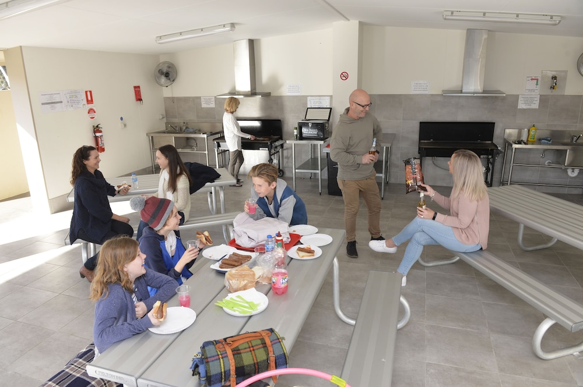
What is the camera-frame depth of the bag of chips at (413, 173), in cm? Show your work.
Edge pixels: (412, 157), (415, 191)
Real size across the view: about 28.0 cm
Size in the image = sqrt((415 - 412)^2 + (191 - 157)^2) = 34 px
Focal length: about 420 px
Depth = focal length * real size / size in the image = 420 * 28.0 / 34 = 345.9 cm
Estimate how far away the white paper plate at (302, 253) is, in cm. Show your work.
Edge pixels: (287, 252), (322, 252)
Real size across the view: about 22.6 cm
Size in the image = 322 - 287 = 35 px
Depth = focal length * real size / size in the image = 420 * 22.6 / 35 = 271.2 cm
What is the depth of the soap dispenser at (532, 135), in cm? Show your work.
Edge pixels: (533, 124), (530, 143)
Real size across the view: about 29.6 cm
Size in the image = sqrt((533 - 530)^2 + (143 - 124)^2) = 19 px
Depth = focal length * real size / size in the image = 420 * 29.6 / 19 = 654.3 cm
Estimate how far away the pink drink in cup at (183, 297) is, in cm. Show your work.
Edge pixels: (183, 284), (184, 307)
Real size across the view: about 11.4 cm
Size in the image = sqrt((184 - 183)^2 + (307 - 284)^2) = 23 px
Depth = focal length * real size / size in the image = 420 * 11.4 / 23 = 208.2 cm
